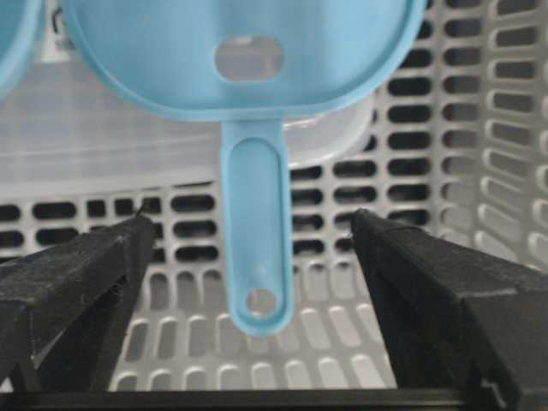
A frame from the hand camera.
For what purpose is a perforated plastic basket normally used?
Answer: It is normally used to hold and store items while allowing air or water to pass through.
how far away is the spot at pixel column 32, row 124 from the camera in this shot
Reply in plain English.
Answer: About 19.9 cm.
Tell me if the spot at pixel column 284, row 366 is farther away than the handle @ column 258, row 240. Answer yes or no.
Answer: Yes
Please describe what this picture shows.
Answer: The picture shows a light blue plastic utensil with a slender handle lying in a pale perforated basket, alongside a translucent item and part of another blue object, with two dark gripper fingers in the foreground.
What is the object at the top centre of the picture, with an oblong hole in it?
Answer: A light blue plastic utensil
